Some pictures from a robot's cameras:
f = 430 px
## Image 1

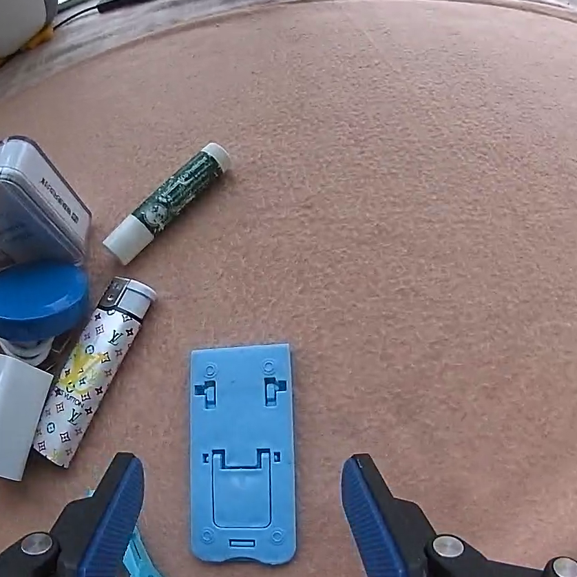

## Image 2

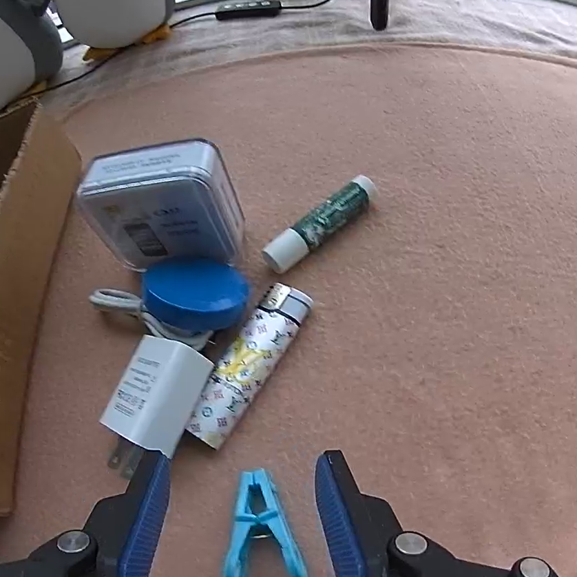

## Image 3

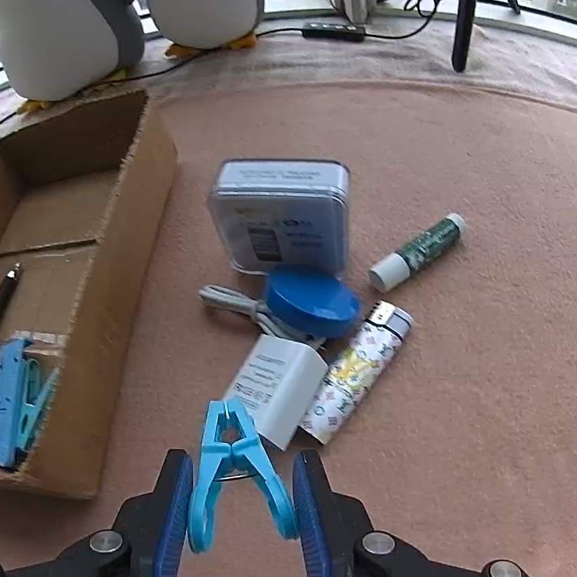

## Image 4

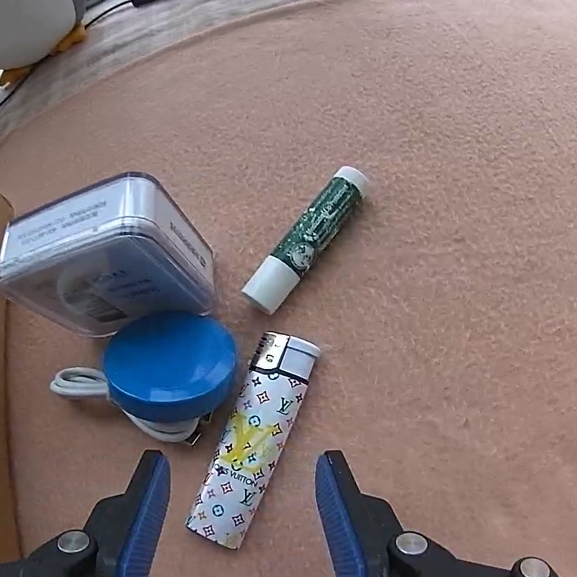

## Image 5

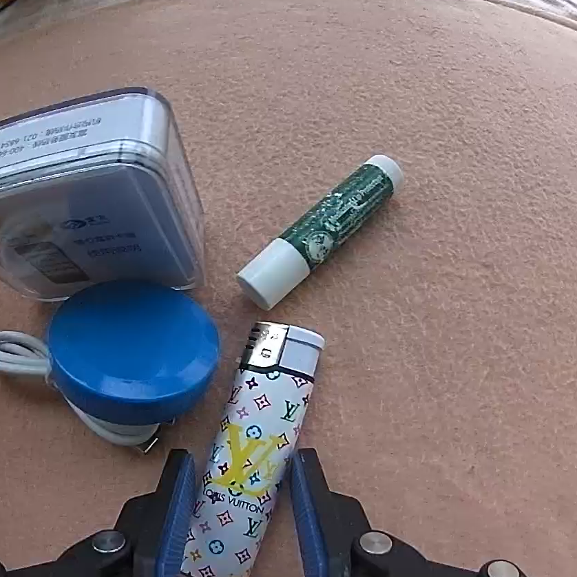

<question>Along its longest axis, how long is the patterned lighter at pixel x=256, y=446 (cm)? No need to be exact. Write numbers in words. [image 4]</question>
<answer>eight centimetres</answer>
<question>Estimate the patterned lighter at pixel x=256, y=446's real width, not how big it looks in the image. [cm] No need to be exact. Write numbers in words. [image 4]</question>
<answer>two centimetres</answer>
